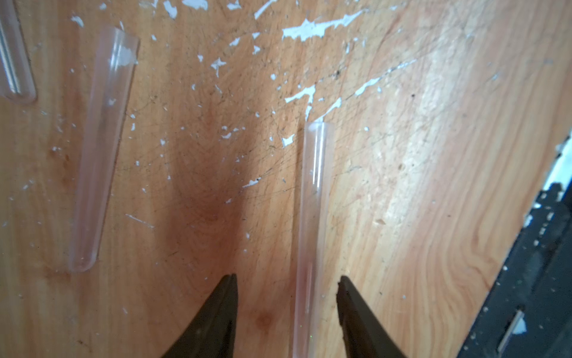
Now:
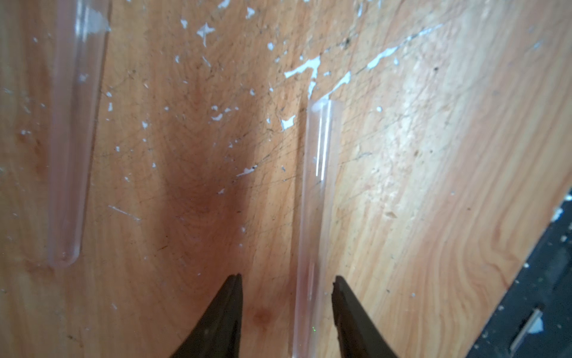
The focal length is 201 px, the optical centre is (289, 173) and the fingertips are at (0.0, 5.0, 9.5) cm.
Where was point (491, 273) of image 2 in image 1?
[473, 275]
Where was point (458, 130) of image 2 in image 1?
[435, 146]
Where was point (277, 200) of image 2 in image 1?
[278, 208]
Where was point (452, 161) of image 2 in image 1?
[432, 173]
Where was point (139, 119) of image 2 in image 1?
[158, 137]
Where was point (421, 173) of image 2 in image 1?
[405, 184]
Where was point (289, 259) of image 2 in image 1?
[290, 264]
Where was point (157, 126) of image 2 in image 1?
[174, 144]
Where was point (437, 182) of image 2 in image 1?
[420, 192]
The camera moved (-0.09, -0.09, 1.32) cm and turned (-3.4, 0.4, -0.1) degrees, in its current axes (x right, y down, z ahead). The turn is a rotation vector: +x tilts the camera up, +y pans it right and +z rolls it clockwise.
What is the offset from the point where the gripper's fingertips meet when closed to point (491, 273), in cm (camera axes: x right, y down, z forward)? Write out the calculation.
In image 1: (473, 275)
Lens distortion: small
Corrected for the turn = (473, 275) rotated by (3.4, -0.4, 0.1) degrees = (465, 260)
Disparity in x = 465 - 491 = -26 px
Pixels from centre = 465 - 289 = 176 px
Depth = (focal length * move right - pixels from centre * move ahead) / disparity = (201 * (-0.09) - 176 * 1.32) / (-26) = (-18.09 - 232.32) / (-26) = -250.41 / (-26) = 9.6 cm
Right of the camera ~ 9.7 cm
Down from the camera ~ 4.5 cm
From the fingertips = (right, down, depth) - fingertips = (9.7, 4.5, 9.6) - (0.0, 5.0, 9.5) = (9.7, -0.5, 0.1) cm
If I closed now, would that point be between the fingertips? no
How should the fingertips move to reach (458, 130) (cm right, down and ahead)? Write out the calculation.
In image 1: (435, 146)
Lens distortion: small
Corrected for the turn = (435, 146) rotated by (3.4, -0.4, 0.1) degrees = (434, 134)
Disparity in x = 434 - 458 = -24 px
Pixels from centre = 434 - 289 = 145 px
Depth = (focal length * move right - pixels from centre * move ahead) / disparity = (201 * (-0.09) - 145 * 1.32) / (-24) = (-18.09 - 191.4) / (-24) = -209.49 / (-24) = 8.7 cm
Right of the camera ~ 7.3 cm
Down from the camera ~ -1.7 cm
From the fingertips = (right, down, depth) - fingertips = (7.3, -1.7, 8.7) - (0.0, 5.0, 9.5) = (7.3, -6.7, -0.8) cm
If I closed now, would that point be between the fingertips? no
